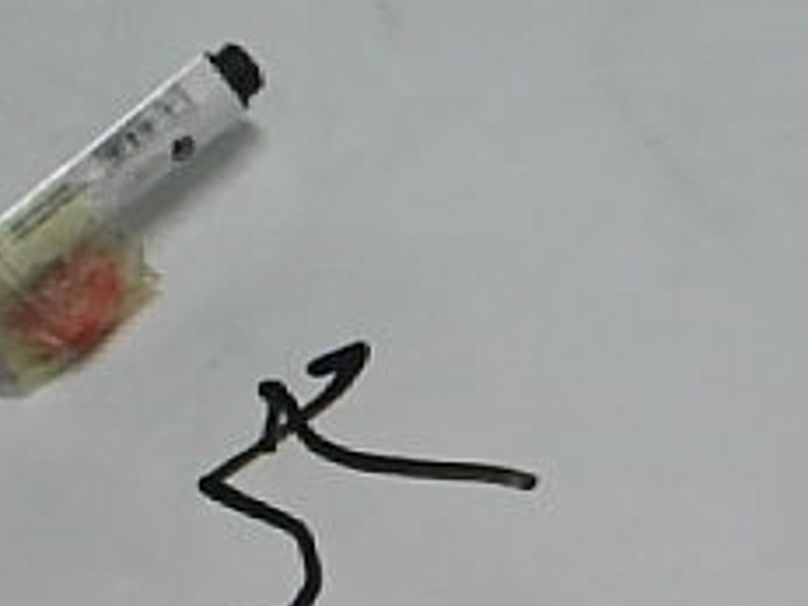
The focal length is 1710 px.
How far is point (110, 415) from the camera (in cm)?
39.0
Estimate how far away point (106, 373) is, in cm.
39.6
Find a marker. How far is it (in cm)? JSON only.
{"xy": [40, 285], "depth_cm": 39.6}
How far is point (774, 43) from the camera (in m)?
0.363
